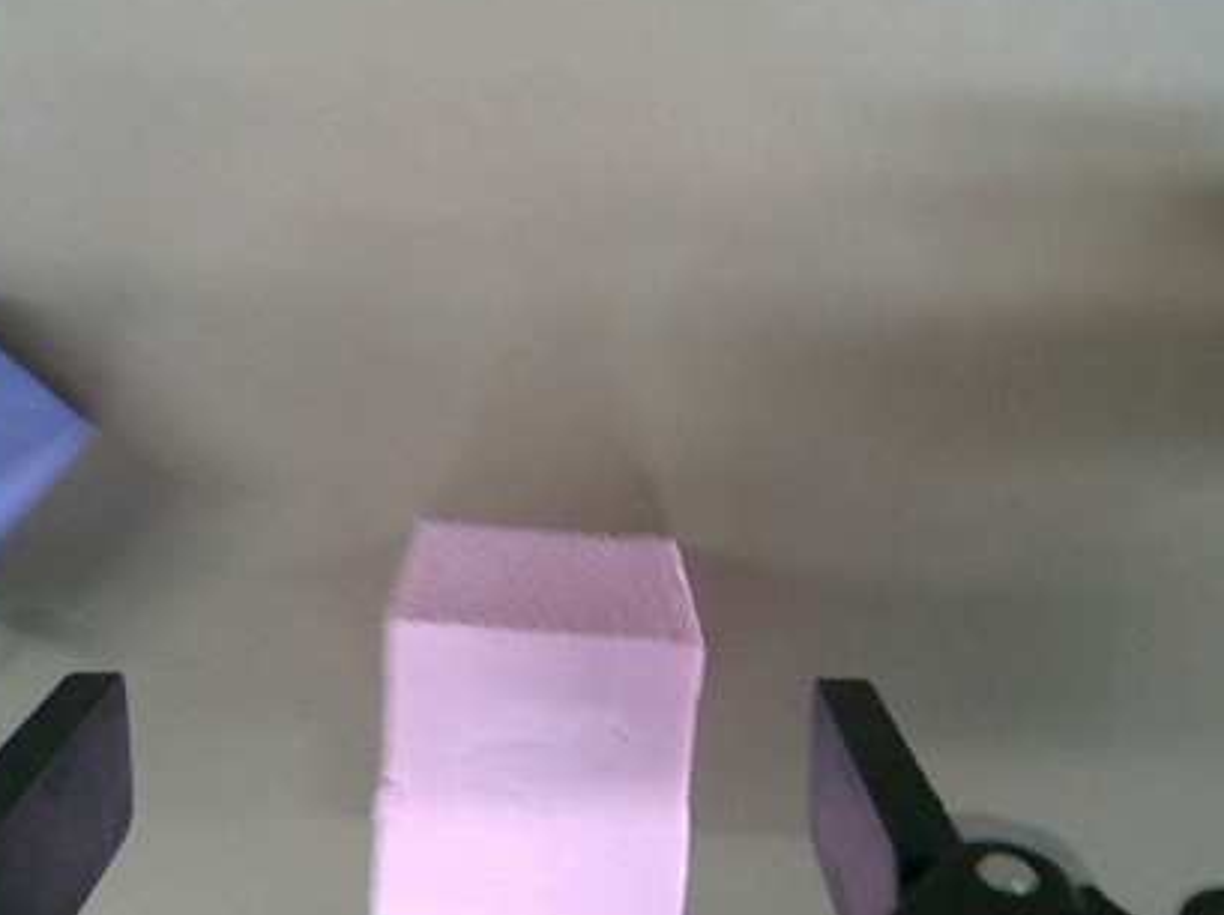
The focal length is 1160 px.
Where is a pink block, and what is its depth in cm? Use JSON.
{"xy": [543, 650], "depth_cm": 21.5}
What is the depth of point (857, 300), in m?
0.259
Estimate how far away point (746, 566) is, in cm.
27.0
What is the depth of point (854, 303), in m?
0.259
